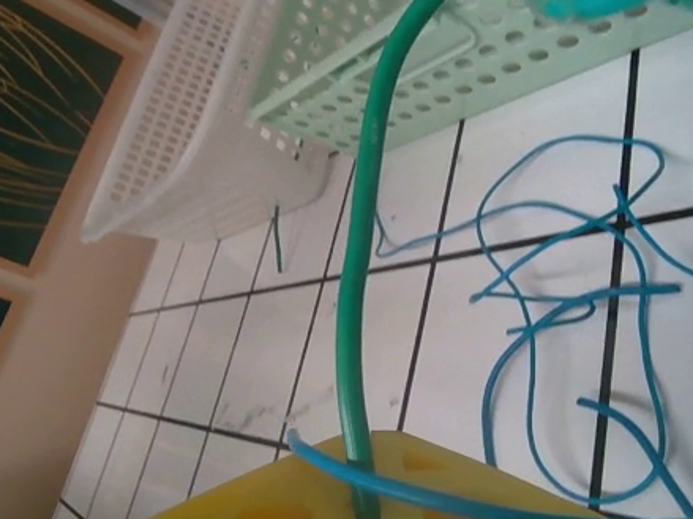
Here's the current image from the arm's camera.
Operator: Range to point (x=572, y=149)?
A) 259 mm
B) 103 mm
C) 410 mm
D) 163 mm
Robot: A) 259 mm
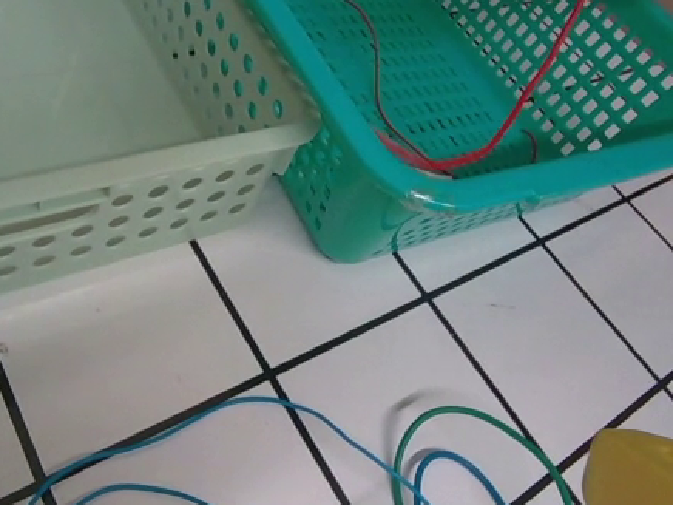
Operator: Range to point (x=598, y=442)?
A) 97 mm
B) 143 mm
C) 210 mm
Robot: A) 97 mm
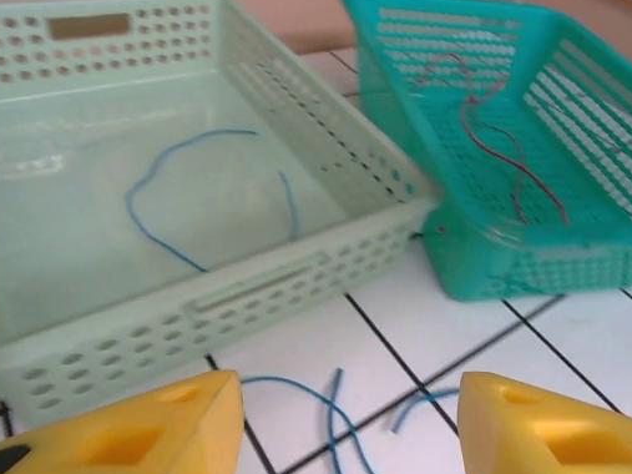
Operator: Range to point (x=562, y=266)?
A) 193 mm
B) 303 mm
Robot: B) 303 mm
